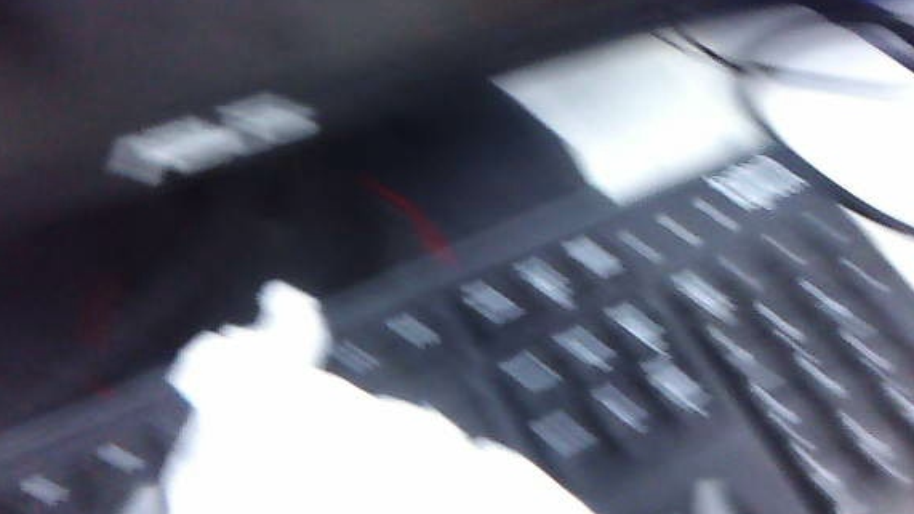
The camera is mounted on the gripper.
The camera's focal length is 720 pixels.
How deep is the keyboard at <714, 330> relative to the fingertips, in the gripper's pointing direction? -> ~4.2 inches
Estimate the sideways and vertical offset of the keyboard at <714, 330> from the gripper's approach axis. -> right by 2.9 inches, down by 2.4 inches
